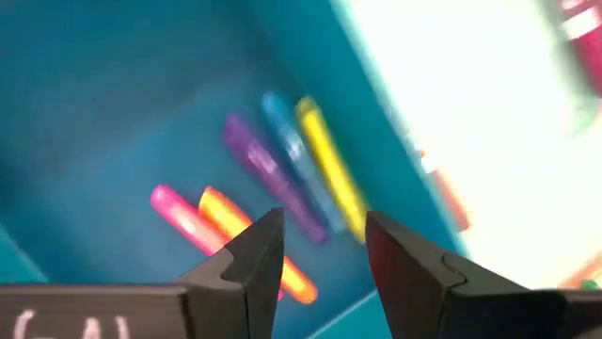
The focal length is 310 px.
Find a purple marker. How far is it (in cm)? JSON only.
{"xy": [249, 151], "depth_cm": 15.7}
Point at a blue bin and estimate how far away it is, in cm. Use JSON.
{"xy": [130, 72], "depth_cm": 14.9}
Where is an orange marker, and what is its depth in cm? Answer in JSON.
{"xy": [218, 208], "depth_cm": 15.7}
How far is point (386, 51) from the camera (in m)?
0.173
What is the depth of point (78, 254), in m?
0.155
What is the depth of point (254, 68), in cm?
16.0
